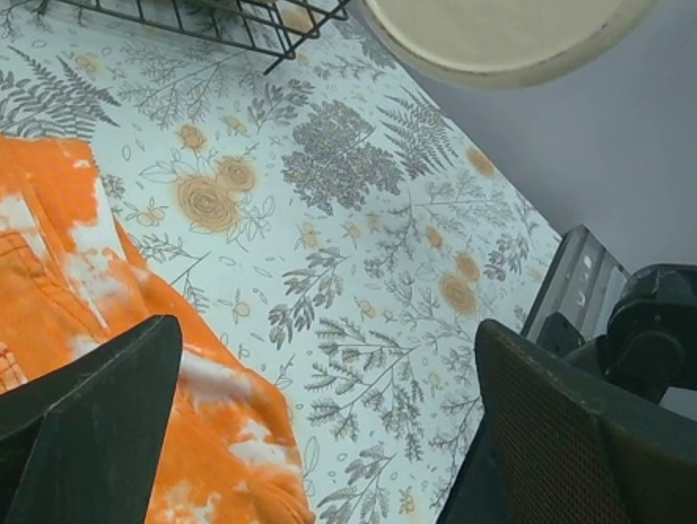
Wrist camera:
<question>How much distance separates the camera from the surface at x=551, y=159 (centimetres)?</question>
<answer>69.7 cm</answer>
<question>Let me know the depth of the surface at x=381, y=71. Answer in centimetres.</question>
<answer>64.4 cm</answer>
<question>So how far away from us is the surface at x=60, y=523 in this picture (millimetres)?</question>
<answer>87 mm</answer>
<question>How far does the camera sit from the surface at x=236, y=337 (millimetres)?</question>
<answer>347 mm</answer>
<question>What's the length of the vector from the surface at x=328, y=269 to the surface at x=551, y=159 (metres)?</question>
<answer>0.383 m</answer>
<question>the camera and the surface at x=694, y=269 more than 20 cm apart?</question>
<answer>yes</answer>
